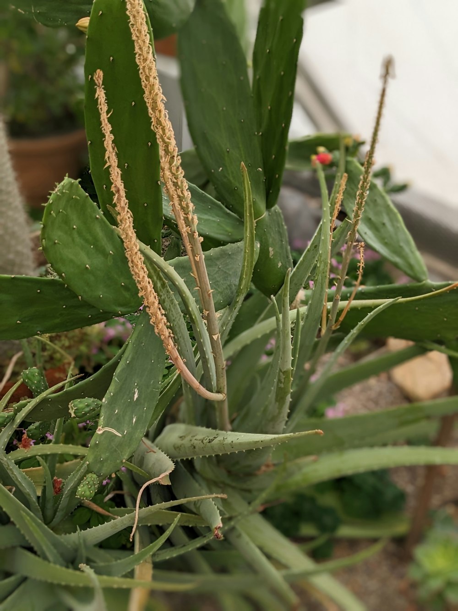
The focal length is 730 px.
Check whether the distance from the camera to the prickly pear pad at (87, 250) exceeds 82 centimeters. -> Yes.
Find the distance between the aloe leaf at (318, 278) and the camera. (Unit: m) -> It's roughly 1.133 meters from the lens.
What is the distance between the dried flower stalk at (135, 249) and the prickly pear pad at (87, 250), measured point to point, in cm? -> Straight line: 8.4 centimeters.
